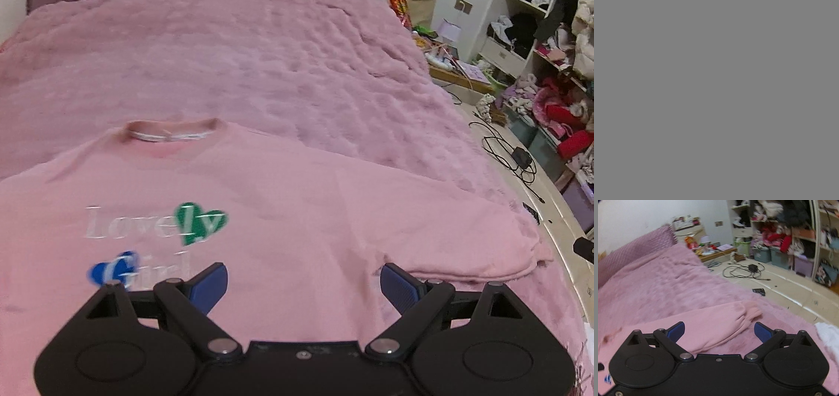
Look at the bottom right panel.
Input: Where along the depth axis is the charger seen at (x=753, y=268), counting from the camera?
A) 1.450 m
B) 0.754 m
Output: B
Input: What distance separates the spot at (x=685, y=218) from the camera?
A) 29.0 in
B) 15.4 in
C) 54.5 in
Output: C
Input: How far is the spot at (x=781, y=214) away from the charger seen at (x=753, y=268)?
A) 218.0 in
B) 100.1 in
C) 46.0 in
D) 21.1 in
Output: C
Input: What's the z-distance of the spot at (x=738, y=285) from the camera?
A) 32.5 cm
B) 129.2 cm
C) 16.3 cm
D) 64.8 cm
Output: D
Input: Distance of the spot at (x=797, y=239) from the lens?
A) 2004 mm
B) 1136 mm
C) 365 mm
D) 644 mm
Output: B
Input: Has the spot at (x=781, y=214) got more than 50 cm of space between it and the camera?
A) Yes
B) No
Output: A
